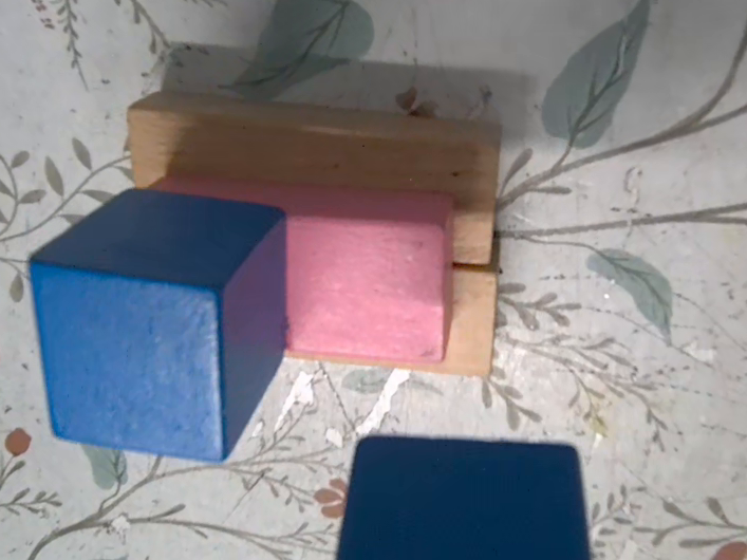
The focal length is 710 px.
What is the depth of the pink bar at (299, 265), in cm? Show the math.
True size ≈ 3.1 cm
Opposite edges: (294, 354), (305, 185)
Size in pixels = √((305 - 294)² + (354 - 185)²) = 169 px
Depth = focal length · true size / size in pixels = 710 · 3.1 / 169 = 13.0 cm
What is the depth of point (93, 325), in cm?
10.5
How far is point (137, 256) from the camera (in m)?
0.107
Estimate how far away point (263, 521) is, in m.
0.196
